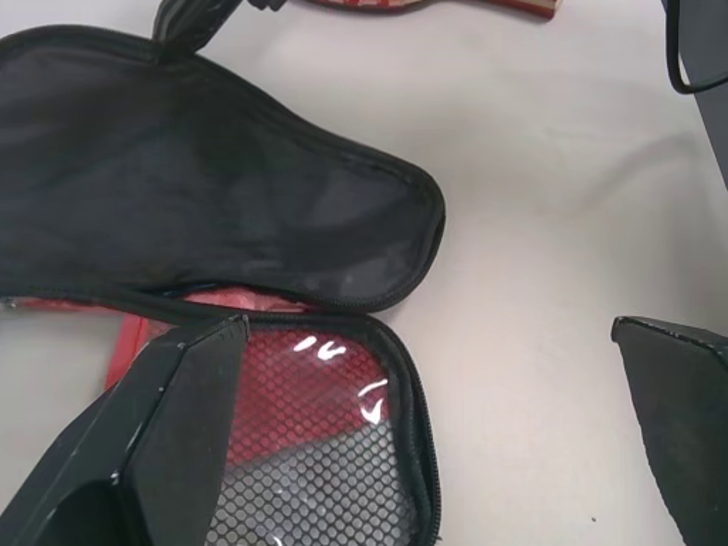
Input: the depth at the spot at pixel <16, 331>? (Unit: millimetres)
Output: 272 millimetres, roughly.
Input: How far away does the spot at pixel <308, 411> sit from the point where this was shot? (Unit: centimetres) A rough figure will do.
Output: Looks like 24 centimetres.
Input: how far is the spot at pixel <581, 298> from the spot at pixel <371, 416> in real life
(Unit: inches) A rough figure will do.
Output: The distance is about 5 inches.
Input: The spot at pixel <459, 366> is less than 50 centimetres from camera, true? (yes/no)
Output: yes
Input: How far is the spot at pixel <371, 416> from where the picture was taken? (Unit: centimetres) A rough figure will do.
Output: About 24 centimetres.
